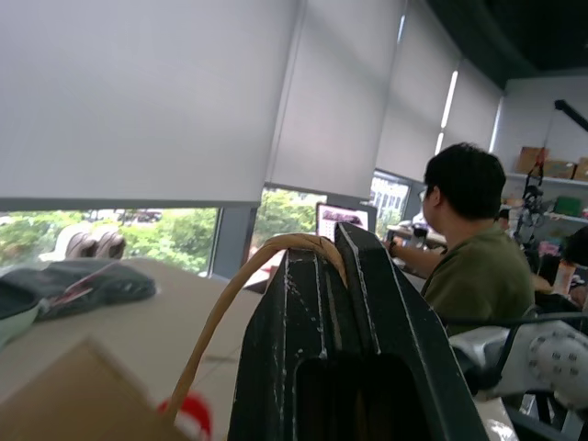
[request] Report the depth value at the spot at 279,47.
[reply] 1415mm
[request] Please report the distance between the lens and the spot at 186,187.
[reply] 1164mm
[request] Depth to the spot at 128,118, please.
[reply] 914mm
[request] depth from camera for the spot at 288,80
[reply] 1590mm
[request] what depth is the spot at 463,183 at
[reply] 879mm
[request] Which is at a greater distance from the camera, the spot at 255,186 or the spot at 106,305?
[reply] the spot at 255,186
